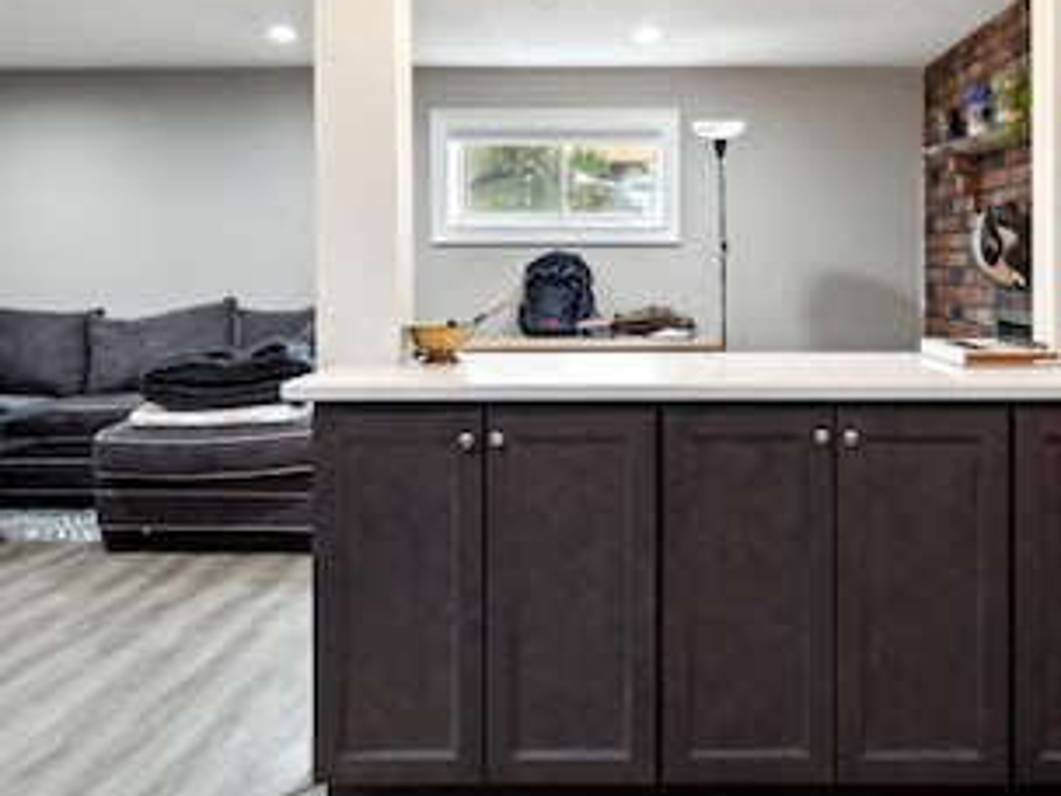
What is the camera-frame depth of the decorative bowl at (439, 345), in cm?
274.6
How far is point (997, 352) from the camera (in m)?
2.617
